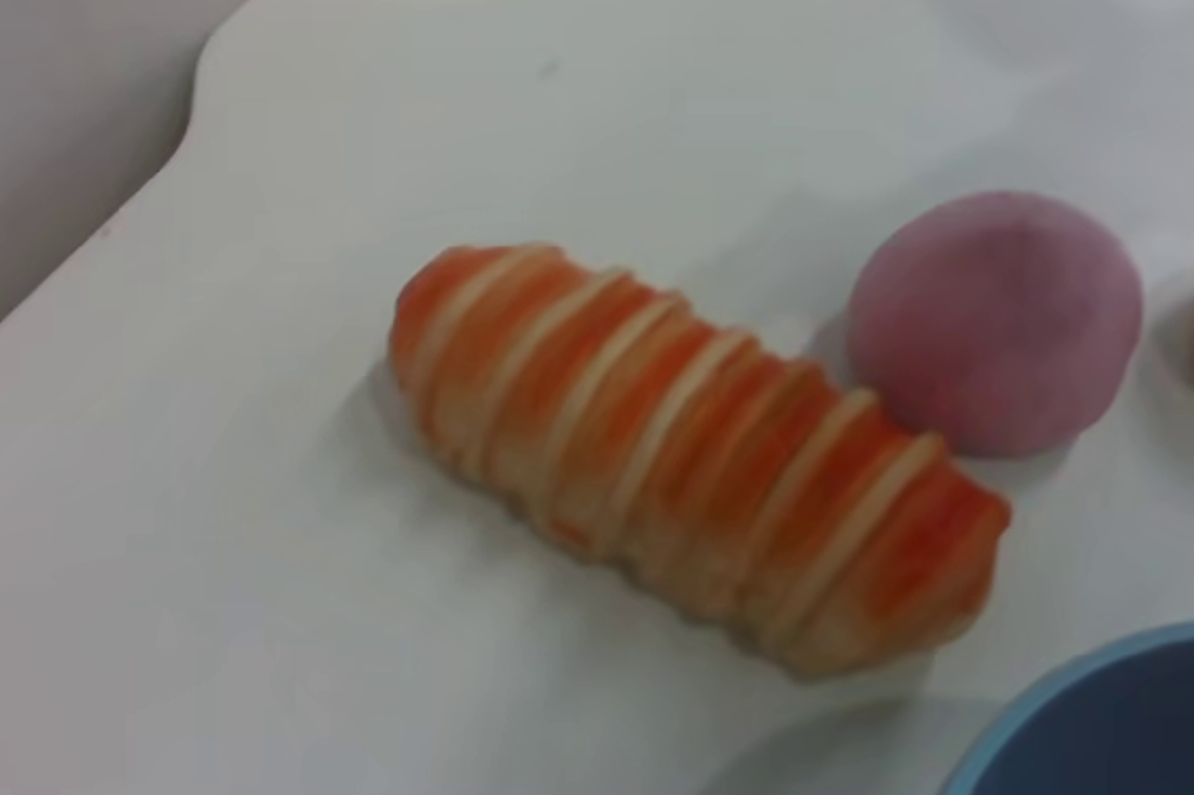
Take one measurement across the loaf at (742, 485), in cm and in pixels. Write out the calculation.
Real size ≈ 14.4 cm
Opposite edges: (397, 302), (979, 611)
Size in the image = √((979 − 397)² + (611 − 302)²) = 659 px
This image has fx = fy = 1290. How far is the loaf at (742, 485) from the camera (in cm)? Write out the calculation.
Distance = focal length × real size / size in the image = 1290 × 14.4 / 659 = 28.2 cm
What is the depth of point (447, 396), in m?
0.291
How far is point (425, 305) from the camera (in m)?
0.297
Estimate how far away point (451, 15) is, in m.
0.413
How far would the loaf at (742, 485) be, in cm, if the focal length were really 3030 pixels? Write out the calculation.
Distance = focal length × real size / size in the image = 3030 × 14.4 / 659 = 66.2 cm
